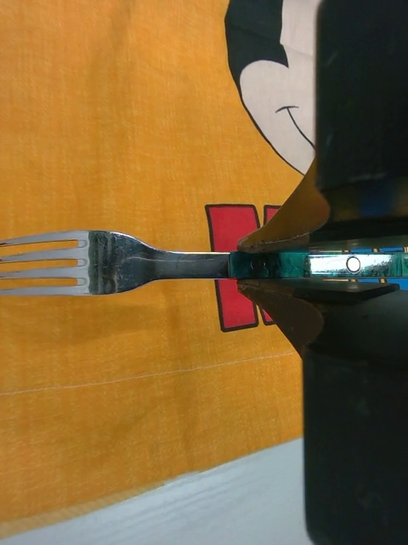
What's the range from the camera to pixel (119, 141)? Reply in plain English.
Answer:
18.0 centimetres, roughly.
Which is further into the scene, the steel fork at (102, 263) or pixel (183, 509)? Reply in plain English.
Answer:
Pixel (183, 509) is the farther one.
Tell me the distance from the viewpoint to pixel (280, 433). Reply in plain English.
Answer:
Approximately 18.0 centimetres.
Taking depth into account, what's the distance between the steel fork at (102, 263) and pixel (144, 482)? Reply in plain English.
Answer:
~9.9 centimetres
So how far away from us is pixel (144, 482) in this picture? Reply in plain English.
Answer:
It's roughly 14.6 centimetres from the lens.
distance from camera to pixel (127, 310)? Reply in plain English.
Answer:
Maybe 16.1 centimetres.
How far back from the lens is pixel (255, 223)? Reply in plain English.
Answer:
20.6 centimetres.
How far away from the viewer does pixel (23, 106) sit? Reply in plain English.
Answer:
Maybe 16.4 centimetres.
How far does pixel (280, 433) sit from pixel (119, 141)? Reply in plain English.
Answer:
About 18.2 centimetres.
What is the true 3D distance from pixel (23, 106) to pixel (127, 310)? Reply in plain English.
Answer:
11.4 centimetres or so.
